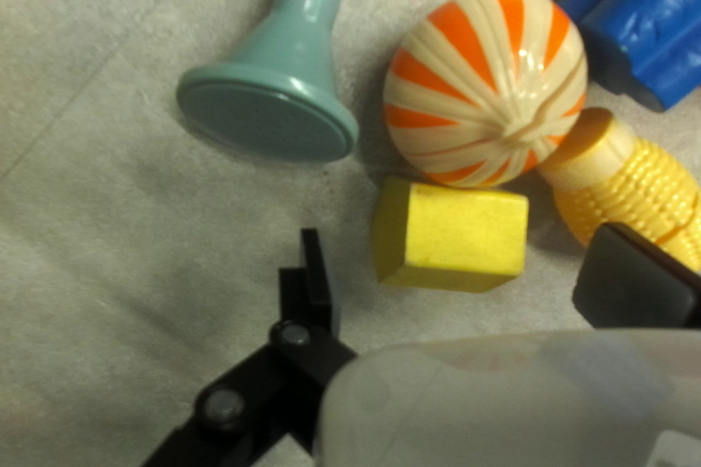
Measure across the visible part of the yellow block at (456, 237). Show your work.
Physical size: about 5.1 cm
Edges: (371, 228), (525, 245)
Size in pixels = sqrt((525 - 371)^2 + (245 - 228)^2) = 155 px
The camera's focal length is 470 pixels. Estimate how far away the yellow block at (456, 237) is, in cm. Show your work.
Distance from the camera = focal length * physical size / size in pixels = 470 * 5.1 / 155 = 15.5 cm
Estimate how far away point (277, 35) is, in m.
0.117
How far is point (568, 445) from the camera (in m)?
0.064
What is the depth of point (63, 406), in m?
0.225
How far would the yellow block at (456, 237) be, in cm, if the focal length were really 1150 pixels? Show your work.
Distance from the camera = focal length * physical size / size in pixels = 1150 * 5.1 / 155 = 37.8 cm
